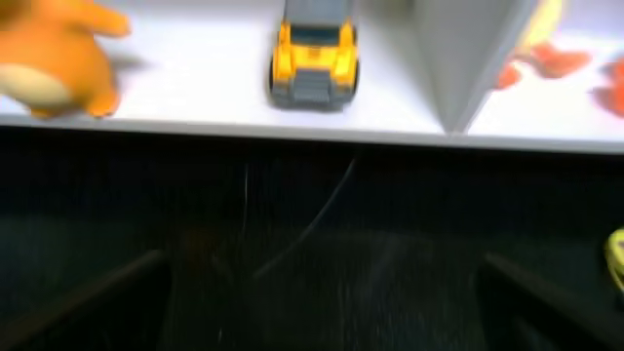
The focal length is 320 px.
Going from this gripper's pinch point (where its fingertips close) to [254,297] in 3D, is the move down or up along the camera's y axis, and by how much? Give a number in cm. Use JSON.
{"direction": "down", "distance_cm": 6.0}

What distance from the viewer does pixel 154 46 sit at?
287 mm

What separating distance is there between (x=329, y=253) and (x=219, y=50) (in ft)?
0.675

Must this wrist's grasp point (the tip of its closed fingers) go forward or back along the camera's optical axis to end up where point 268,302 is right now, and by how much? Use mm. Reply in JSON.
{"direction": "forward", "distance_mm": 149}

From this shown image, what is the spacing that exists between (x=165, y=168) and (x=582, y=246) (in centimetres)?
40.1

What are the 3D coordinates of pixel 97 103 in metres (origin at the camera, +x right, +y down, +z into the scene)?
(-0.149, -0.052, 0.225)

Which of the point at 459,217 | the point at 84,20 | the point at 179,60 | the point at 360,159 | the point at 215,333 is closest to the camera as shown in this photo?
the point at 84,20

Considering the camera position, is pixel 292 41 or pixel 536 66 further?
pixel 536 66

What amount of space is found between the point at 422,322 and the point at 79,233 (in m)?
0.298

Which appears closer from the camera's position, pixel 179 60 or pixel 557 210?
pixel 179 60

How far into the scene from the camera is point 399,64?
277 millimetres

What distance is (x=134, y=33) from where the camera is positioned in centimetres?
29.9

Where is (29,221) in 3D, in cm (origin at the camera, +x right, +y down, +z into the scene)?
(-24.9, 4.1, 28.4)

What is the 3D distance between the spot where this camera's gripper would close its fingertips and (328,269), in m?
0.173

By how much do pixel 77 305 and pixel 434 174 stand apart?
1.053 feet

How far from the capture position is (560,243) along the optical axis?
282mm

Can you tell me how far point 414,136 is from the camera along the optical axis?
0.759 feet

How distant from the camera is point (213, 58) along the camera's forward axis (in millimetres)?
277

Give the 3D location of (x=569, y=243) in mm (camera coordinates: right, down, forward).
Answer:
(239, 60, 283)

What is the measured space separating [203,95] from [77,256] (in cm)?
17.4

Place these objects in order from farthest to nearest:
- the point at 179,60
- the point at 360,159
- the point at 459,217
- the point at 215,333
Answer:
the point at 360,159, the point at 459,217, the point at 179,60, the point at 215,333

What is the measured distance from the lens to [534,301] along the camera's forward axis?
67 millimetres

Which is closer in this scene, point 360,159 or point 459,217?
point 459,217

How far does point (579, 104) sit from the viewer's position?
0.249m

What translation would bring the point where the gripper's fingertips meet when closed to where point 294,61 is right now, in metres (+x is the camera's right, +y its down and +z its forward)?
(-0.007, -0.111, 0.111)

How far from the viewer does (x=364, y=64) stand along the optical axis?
0.904 ft

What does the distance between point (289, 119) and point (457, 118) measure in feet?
0.392
